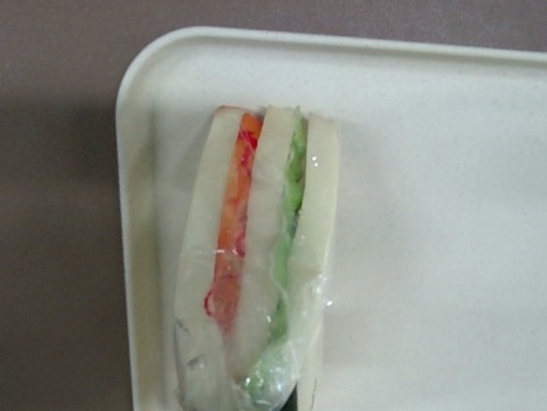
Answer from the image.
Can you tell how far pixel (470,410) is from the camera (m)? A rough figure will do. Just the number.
0.23
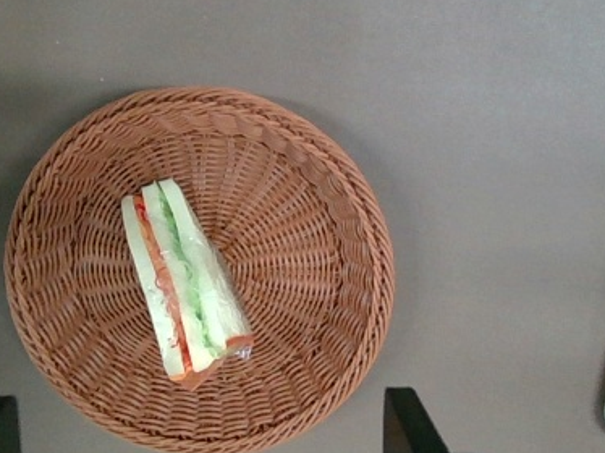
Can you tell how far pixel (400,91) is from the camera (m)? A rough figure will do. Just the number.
0.49
